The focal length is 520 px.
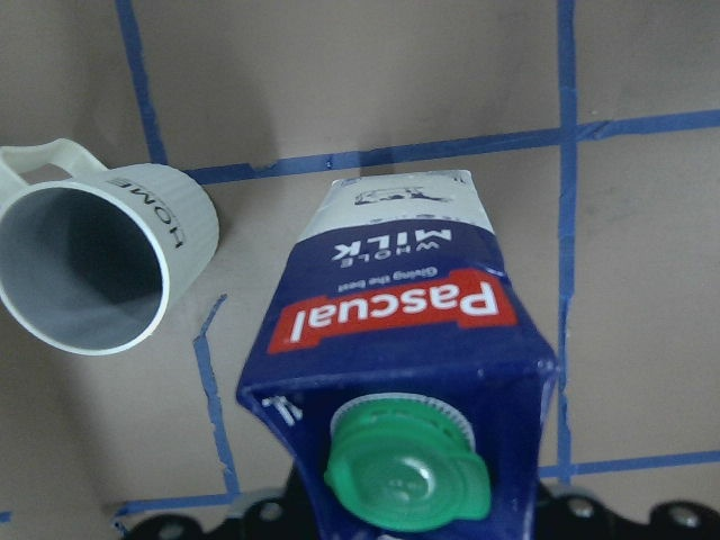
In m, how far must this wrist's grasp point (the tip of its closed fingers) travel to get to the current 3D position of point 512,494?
0.052

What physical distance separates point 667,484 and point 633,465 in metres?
0.033

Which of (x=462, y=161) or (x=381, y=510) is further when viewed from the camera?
(x=462, y=161)

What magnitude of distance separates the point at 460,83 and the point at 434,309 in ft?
0.703

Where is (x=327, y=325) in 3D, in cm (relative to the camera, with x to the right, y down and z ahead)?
(-0.8, 1.3, 12.6)

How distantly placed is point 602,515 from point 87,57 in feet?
1.078

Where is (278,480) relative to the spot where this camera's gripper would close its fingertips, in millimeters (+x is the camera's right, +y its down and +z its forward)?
(-74, 98, 226)

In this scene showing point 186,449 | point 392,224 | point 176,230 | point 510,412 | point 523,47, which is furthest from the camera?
point 186,449

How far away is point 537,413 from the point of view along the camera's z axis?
10.6 centimetres

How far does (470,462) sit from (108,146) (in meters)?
0.293

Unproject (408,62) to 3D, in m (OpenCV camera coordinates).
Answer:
(0.026, -0.117, 0.296)

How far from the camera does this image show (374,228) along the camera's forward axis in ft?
0.567

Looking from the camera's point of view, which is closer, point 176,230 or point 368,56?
point 176,230

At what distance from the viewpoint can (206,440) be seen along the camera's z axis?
0.376 meters

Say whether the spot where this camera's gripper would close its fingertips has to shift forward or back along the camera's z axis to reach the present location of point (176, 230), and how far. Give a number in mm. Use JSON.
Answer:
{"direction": "forward", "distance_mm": 95}

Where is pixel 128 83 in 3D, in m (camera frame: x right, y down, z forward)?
(-0.135, -0.108, 0.301)

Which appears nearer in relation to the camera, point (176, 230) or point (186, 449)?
point (176, 230)

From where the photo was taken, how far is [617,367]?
353mm

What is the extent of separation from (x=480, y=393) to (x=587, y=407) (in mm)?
299

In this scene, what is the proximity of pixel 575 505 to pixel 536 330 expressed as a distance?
0.037 metres

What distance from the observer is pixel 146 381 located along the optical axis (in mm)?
362

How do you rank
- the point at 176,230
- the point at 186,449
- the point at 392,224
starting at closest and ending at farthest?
the point at 392,224, the point at 176,230, the point at 186,449

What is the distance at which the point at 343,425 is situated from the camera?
0.364 feet

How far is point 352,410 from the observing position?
111 millimetres

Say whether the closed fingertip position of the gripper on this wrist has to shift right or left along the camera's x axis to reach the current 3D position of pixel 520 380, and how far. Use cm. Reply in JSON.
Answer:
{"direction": "right", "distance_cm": 1.9}

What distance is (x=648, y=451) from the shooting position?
374mm

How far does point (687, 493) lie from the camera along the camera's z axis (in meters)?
0.385
